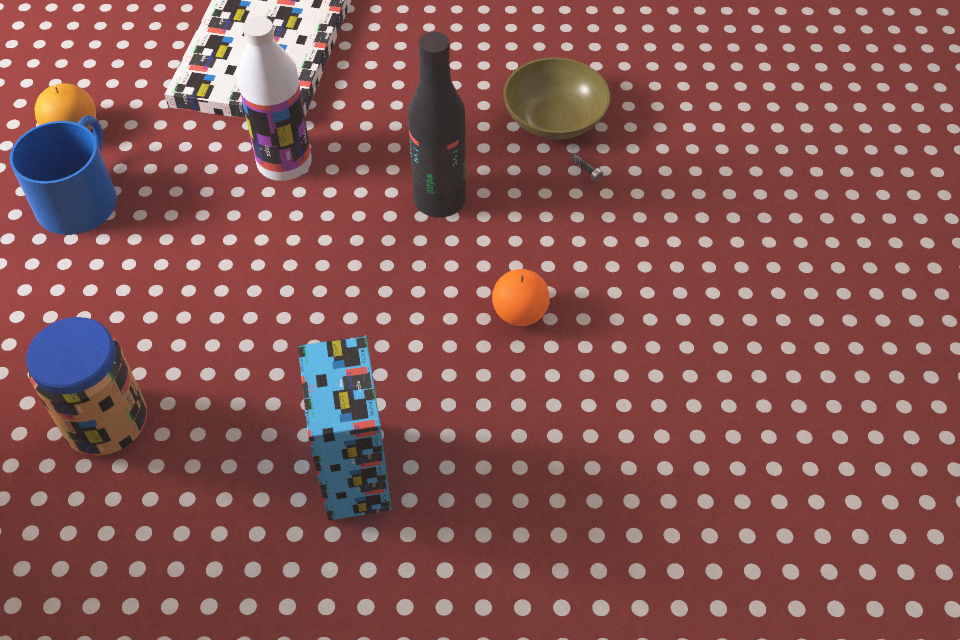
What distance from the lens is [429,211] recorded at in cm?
129.0

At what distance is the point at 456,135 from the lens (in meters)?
1.20

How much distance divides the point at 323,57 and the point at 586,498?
0.66 metres

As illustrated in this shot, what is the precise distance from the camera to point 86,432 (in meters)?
1.08

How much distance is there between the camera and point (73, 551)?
1062mm

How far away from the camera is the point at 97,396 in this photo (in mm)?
1039

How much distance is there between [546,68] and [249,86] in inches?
14.89

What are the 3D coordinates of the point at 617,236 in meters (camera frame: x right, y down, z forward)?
(0.154, -0.093, 1.281)

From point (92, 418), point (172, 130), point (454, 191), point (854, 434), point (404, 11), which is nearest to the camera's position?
point (92, 418)

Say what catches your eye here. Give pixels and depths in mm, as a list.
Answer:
- bolt (588, 168): 1325 mm
- bowl (556, 97): 1401 mm

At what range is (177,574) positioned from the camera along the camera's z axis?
1050 millimetres

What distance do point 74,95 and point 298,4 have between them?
1.028 feet

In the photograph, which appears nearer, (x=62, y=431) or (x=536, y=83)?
(x=62, y=431)

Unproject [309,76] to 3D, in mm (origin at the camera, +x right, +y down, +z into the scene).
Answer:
(-207, -296, 1393)

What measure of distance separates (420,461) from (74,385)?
1.077ft

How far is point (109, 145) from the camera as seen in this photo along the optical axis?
53.45 inches

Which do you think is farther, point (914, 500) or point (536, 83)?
point (536, 83)

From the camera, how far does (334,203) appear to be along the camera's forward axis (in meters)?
1.31
